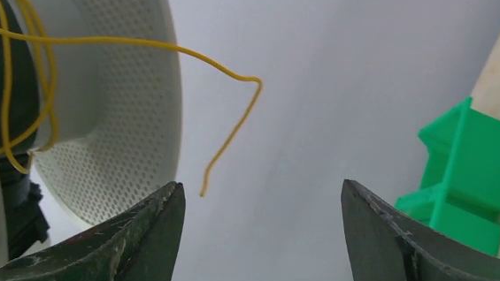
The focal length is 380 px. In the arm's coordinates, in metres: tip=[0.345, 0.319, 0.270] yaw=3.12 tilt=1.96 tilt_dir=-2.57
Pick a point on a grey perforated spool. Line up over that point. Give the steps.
Grey perforated spool: at (103, 170)
Going straight down, the gripper lands at: (263, 187)
Gap right in the picture: about -0.029 m
Gap up in the picture: about 0.047 m
Picture right, in the arm's axes = (cos(yaw), sin(yaw)) = (cos(3.12), sin(3.12)) = (-1.000, 0.022)
Picture up, in the arm's axes = (-sin(yaw), cos(yaw)) = (-0.022, -1.000)
Move = gap right * picture right + gap up * picture up = -0.029 * (-1.000, 0.022) + 0.047 * (-0.022, -1.000) = (0.028, -0.048) m
Goal = tip + move = (0.345, 0.319) + (0.028, -0.048) = (0.373, 0.271) m
Length of the move = sqrt(0.028^2 + (-0.048)^2) = 0.056 m
Lined up already (within 0.02 m)? 0.056 >= 0.02, so no
